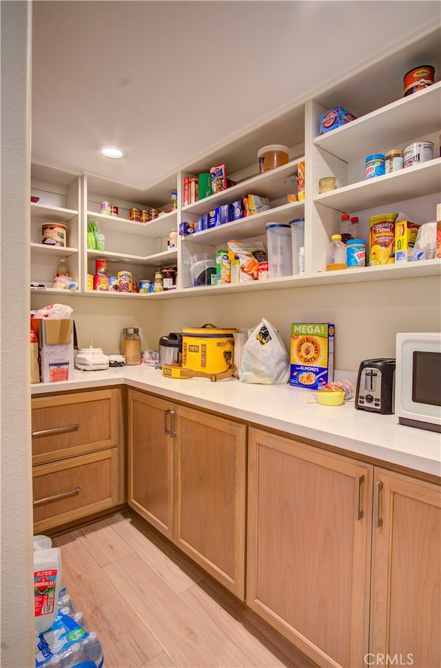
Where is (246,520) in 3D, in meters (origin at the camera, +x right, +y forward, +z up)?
(0.10, 1.38, -0.75)

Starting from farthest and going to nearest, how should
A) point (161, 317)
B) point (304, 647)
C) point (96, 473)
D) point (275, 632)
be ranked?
point (161, 317), point (96, 473), point (275, 632), point (304, 647)

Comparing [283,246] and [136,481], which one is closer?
[283,246]

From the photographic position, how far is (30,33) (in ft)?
1.70

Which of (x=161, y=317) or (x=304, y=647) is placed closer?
(x=304, y=647)

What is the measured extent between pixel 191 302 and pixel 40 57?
166cm

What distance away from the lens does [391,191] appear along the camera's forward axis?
143 centimetres

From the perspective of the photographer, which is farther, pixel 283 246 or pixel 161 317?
pixel 161 317

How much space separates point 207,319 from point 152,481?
3.75ft

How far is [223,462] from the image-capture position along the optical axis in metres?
1.47

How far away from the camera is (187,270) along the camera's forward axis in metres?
2.33

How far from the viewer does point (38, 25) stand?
3.85 feet

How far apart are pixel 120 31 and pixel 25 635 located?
1.66m

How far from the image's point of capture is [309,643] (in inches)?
46.0

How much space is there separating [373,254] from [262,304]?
81 cm

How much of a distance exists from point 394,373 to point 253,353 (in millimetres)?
759

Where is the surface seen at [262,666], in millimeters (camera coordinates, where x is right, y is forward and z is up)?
(154, 1248, -1212)

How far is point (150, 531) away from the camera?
6.77 ft

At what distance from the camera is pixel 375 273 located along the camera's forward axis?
4.63 ft

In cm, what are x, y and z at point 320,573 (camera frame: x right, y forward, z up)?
(33, 113, -79)

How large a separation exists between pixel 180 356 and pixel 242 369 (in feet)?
2.02

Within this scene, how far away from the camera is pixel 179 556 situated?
6.05 feet

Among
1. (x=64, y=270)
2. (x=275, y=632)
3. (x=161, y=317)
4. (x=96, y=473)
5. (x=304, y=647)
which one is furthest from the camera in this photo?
(x=161, y=317)
